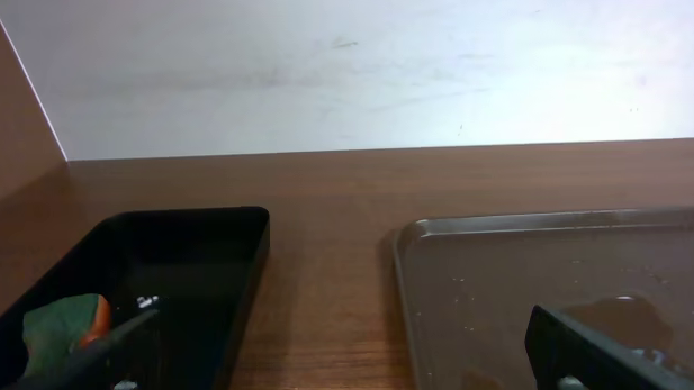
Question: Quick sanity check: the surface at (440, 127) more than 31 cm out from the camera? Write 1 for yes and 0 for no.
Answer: 1

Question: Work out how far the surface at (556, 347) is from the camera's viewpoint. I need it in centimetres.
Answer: 8.2 cm

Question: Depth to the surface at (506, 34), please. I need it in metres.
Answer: 0.531 m

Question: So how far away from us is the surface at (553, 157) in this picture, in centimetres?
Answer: 56.1 cm

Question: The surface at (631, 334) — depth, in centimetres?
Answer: 28.1 cm

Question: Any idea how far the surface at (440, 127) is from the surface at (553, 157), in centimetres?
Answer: 18.1 cm

